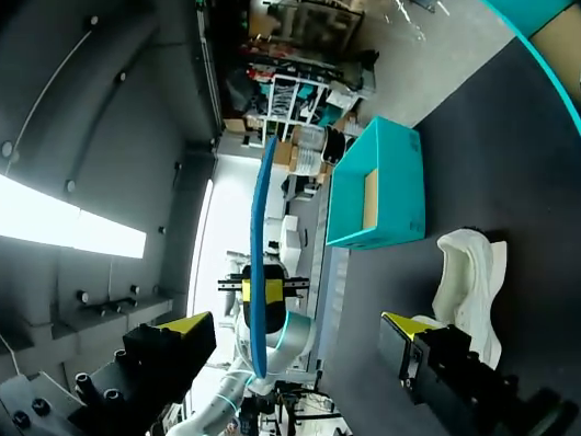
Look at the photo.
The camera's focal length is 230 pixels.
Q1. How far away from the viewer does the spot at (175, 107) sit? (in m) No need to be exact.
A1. 3.7

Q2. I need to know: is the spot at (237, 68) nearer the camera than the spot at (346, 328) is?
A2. no

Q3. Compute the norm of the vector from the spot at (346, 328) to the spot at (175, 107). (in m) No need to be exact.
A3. 4.5

